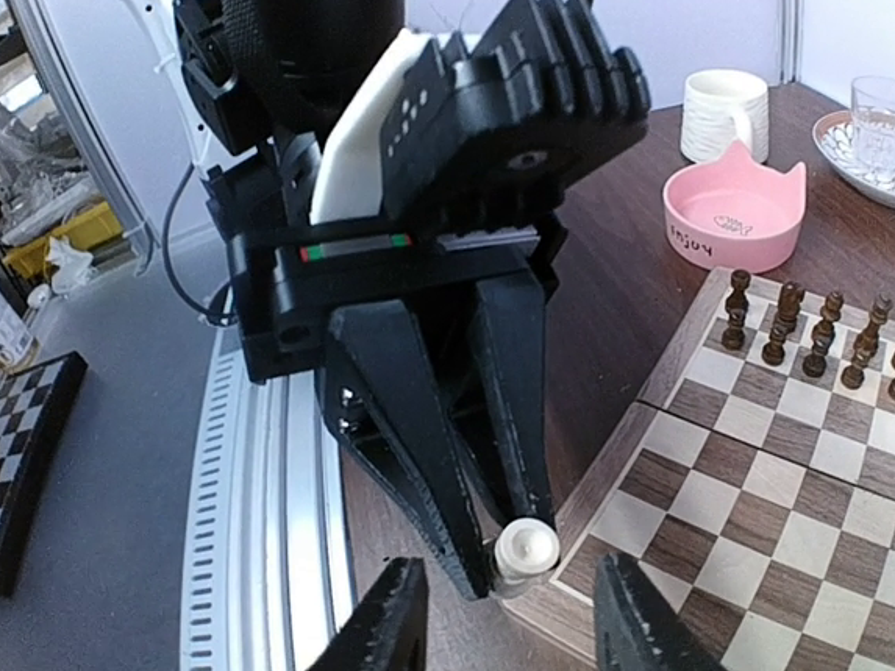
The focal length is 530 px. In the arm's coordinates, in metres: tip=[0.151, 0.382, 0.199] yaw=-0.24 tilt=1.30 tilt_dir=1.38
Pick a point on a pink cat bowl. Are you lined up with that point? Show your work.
Pink cat bowl: pixel (733, 208)
Where the gripper would land if lowered straight down: below the image
Offset right in the image ≈ 0.187 m
Offset up in the image ≈ 0.369 m
Image right, in the arm's axes = (cos(yaw), sin(yaw)) = (cos(-0.24), sin(-0.24)) = (0.971, -0.238)
Image up, in the arm's axes = (-sin(yaw), cos(yaw)) = (0.238, 0.971)
Move = offset right * image right + offset up * image up = 0.187 * (0.971, -0.238) + 0.369 * (0.238, 0.971) = (0.269, 0.314) m
Target = tip + move = (0.151, 0.382) + (0.269, 0.314) = (0.420, 0.696) m
Length of the move = sqrt(0.269^2 + 0.314^2) = 0.413 m
Lined up (within 0.02 m)? 0.413 >= 0.02, so no
